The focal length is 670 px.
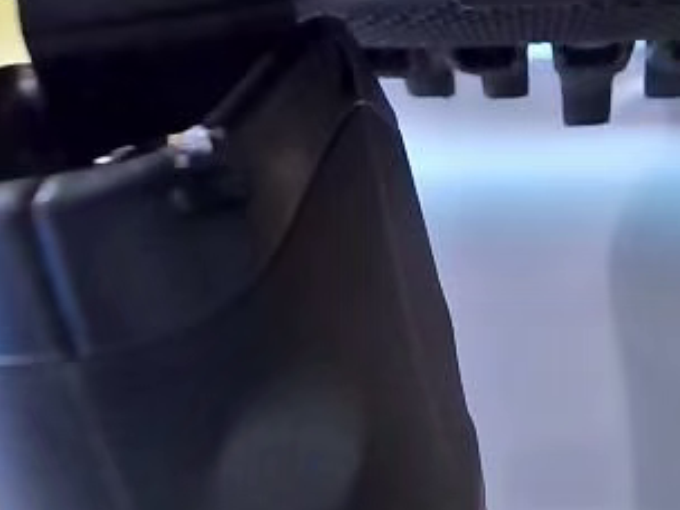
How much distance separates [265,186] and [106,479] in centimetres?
2.6

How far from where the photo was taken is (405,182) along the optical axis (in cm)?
8.0

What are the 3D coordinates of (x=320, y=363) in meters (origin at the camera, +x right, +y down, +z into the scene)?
(-0.001, 0.010, 0.065)

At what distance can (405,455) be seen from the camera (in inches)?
3.01

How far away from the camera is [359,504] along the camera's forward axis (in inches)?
2.86

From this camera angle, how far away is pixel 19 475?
63 millimetres

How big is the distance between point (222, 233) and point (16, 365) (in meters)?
0.018

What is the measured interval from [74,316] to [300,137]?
0.032 metres

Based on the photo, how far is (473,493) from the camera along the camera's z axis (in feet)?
0.293

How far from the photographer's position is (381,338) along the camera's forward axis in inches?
2.84

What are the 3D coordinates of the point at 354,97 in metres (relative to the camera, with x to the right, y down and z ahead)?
(0.002, -0.024, 0.103)

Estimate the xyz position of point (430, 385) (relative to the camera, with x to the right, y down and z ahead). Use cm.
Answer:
(1.0, 1.4, 7.8)

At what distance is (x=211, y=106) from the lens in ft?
0.258

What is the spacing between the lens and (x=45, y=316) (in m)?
0.059

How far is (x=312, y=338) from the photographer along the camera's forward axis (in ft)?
0.210
